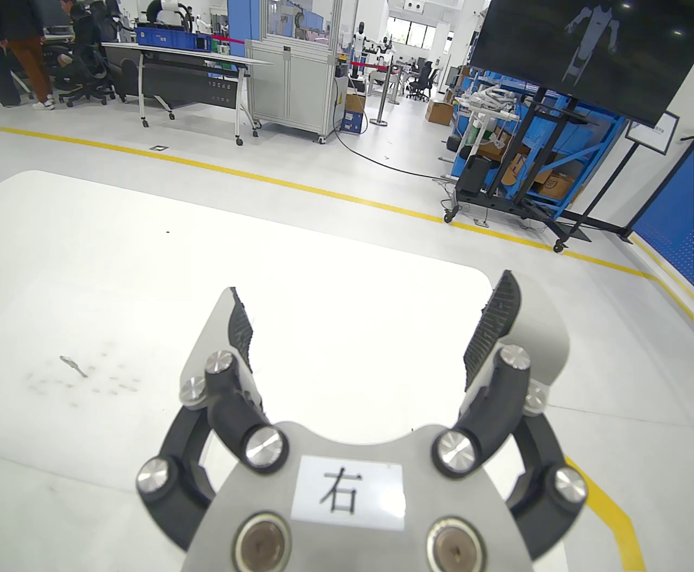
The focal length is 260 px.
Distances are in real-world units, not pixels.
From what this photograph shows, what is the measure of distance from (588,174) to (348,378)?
3.147 meters

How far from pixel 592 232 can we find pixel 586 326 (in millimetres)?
1674

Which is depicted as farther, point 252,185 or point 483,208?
point 483,208

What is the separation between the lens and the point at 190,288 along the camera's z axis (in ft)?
1.136

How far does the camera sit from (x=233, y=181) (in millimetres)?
2060

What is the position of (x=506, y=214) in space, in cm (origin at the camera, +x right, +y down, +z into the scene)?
(152.2, -58.1, 247.6)

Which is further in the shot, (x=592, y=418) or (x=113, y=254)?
(x=592, y=418)

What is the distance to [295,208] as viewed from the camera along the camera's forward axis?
191.8cm

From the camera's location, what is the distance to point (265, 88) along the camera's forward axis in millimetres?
2827

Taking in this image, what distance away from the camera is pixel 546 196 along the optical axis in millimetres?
2566

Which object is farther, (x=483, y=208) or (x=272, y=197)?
(x=483, y=208)

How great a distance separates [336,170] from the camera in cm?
254.9

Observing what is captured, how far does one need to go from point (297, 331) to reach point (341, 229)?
4.990ft

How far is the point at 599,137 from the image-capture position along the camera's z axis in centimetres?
213.2

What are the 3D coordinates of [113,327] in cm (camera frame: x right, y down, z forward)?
(-28.2, 6.4, 28.7)

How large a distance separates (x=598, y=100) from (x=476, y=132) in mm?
1433

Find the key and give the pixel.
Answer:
[74, 365]

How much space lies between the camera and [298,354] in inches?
12.23
